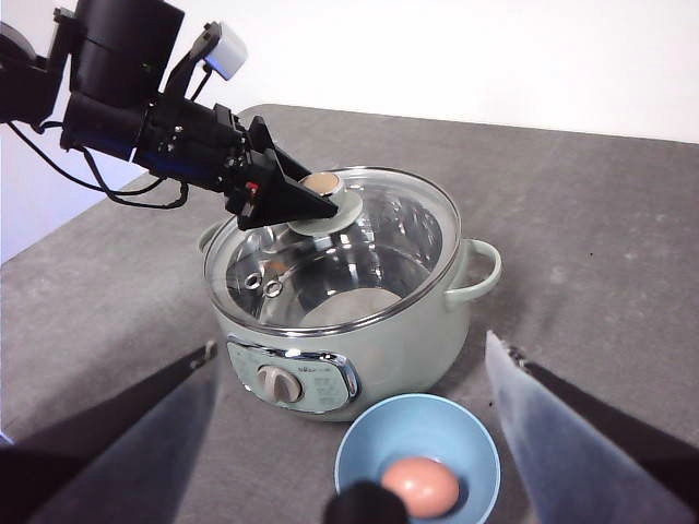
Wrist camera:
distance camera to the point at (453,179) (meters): 0.737
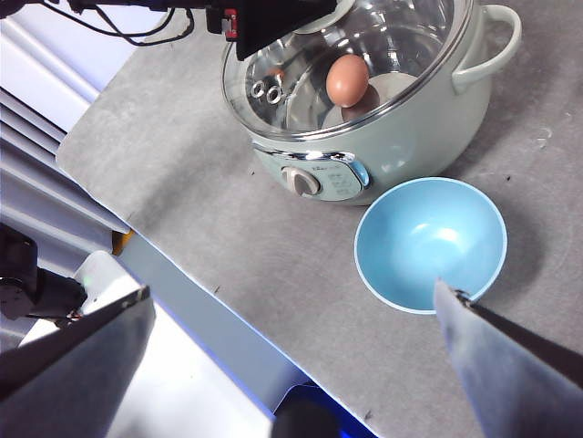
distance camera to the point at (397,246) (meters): 0.391
